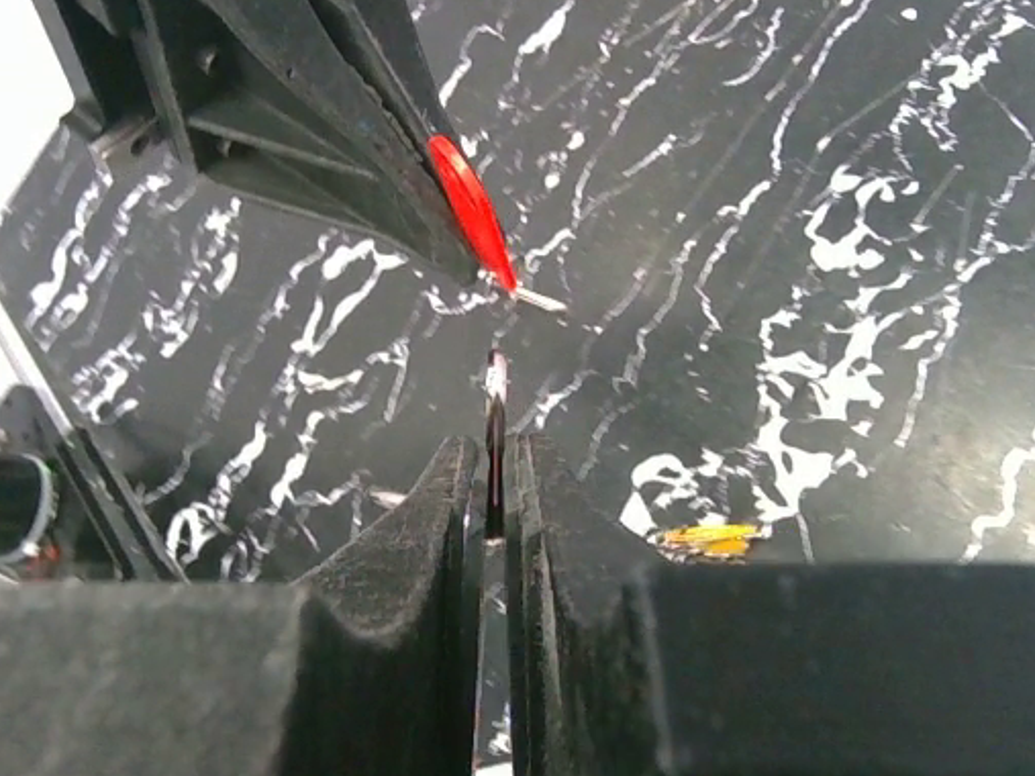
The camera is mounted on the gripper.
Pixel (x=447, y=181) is 0.17 metres above the table.
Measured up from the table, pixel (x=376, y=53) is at 0.19 metres.
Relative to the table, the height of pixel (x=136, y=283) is 0.00 metres.
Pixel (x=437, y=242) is 0.15 metres above the table.
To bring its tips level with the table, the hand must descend 0.18 metres.
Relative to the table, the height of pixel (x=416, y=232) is 0.16 metres.
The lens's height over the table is 0.30 metres.
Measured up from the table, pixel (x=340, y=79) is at 0.19 metres.
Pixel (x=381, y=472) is 0.00 metres above the table.
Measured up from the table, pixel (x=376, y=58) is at 0.19 metres.
